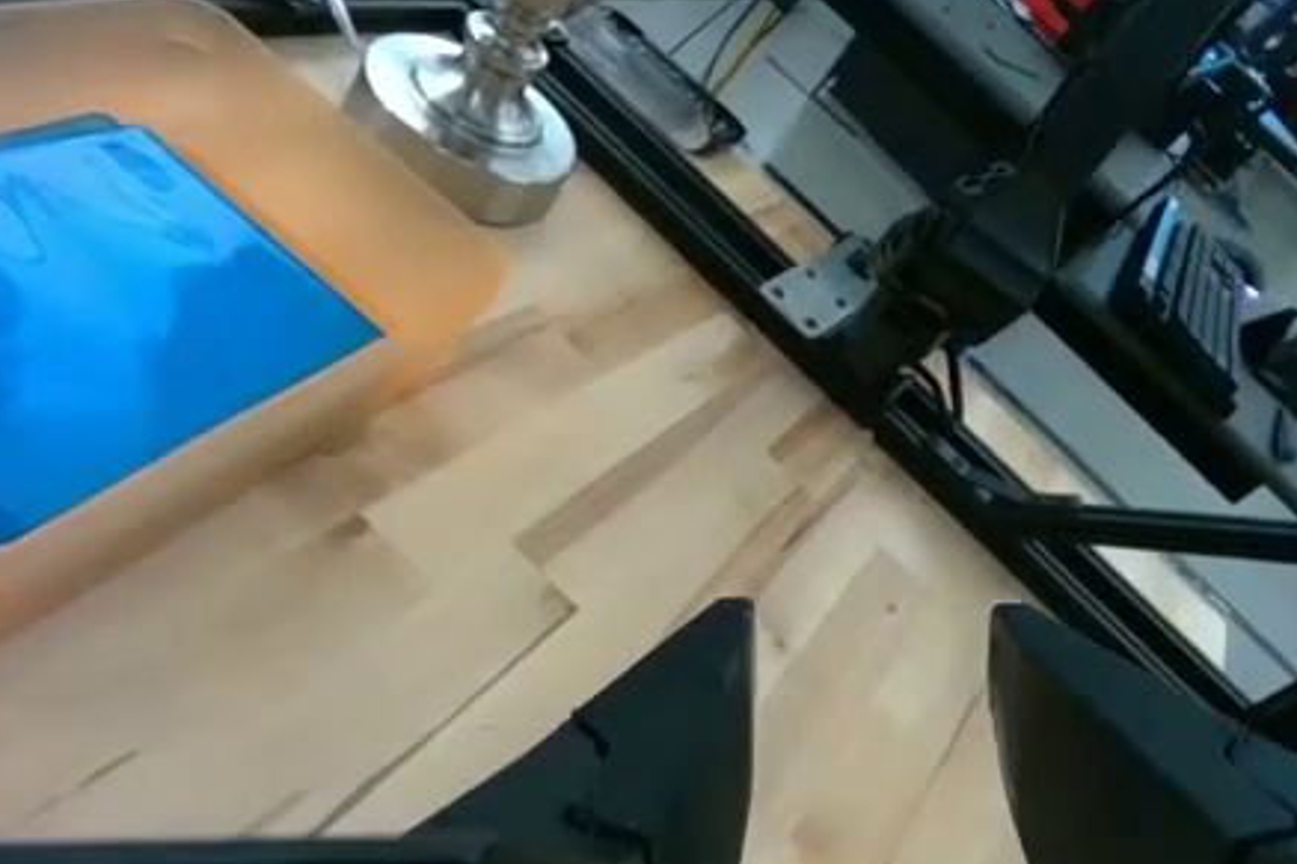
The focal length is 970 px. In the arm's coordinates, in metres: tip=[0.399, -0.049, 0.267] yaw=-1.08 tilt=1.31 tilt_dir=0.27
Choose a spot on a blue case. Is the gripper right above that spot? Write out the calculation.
Blue case: pixel (75, 310)
Where the gripper would land: below the image
Offset right in the image ≈ -0.151 m
Offset up in the image ≈ 0.210 m
Image right, in the arm's axes = (cos(yaw), sin(yaw)) = (cos(-1.08), sin(-1.08)) = (0.471, -0.882)
Image up, in the arm's axes = (-sin(yaw), cos(yaw)) = (0.882, 0.471)
Move = offset right * image right + offset up * image up = -0.151 * (0.471, -0.882) + 0.210 * (0.882, 0.471) = (0.114, 0.232) m
Goal = tip + move = (0.399, -0.049) + (0.114, 0.232) = (0.513, 0.183) m
Length of the move = sqrt(0.114^2 + 0.232^2) = 0.258 m
Lined up (within 0.02 m)? 0.258 >= 0.02, so no
